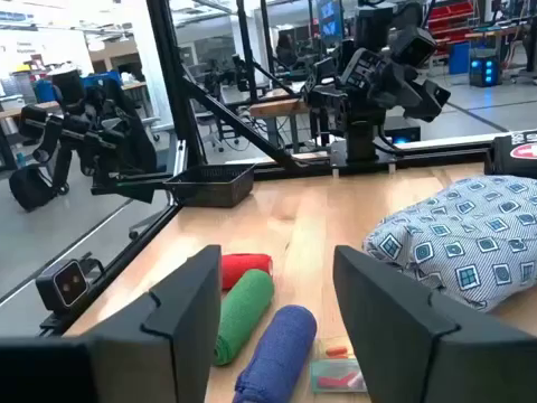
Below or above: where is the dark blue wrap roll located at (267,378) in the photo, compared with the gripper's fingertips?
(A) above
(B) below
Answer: (B)
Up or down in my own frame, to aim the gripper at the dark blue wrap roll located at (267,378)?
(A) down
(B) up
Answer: (A)
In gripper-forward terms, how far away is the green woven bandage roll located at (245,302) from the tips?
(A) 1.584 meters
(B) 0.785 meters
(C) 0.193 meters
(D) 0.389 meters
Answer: (C)
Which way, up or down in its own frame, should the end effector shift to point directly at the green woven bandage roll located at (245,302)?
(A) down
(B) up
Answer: (A)
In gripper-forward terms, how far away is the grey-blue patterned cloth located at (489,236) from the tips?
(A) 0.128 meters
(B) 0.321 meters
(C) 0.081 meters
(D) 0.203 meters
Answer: (D)
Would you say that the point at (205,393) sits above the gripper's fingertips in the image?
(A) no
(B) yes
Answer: (A)
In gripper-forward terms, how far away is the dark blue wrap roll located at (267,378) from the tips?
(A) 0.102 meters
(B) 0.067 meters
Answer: (A)
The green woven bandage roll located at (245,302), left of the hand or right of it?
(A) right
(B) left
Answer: (B)
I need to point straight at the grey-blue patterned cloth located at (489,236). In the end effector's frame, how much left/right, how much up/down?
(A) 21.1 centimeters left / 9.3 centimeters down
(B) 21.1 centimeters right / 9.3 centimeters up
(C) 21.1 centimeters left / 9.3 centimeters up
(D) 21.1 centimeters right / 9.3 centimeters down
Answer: (D)
